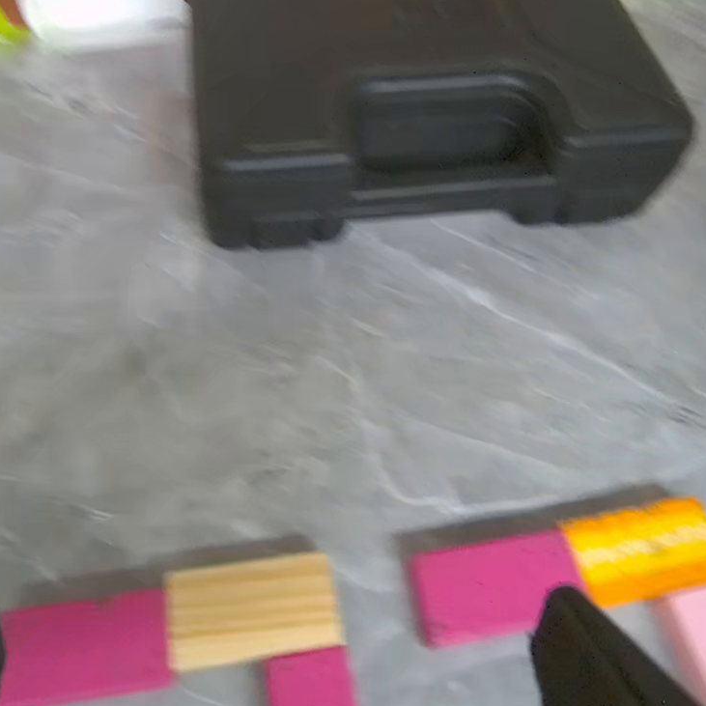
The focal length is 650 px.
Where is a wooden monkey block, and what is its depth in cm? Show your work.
Pixel: (259, 609)
Edge pixels: (168, 623), (337, 599)
Size in pixels = √((337 - 168)² + (623 - 599)²) = 171 px
Physical size ≈ 6.0 cm
Depth = focal length × physical size / size in pixels = 650 × 6.0 / 171 = 22.8 cm
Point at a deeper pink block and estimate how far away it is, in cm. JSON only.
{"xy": [78, 649], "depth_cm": 22.2}
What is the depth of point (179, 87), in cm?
39.6
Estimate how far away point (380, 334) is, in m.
0.307
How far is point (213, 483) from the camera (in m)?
0.269
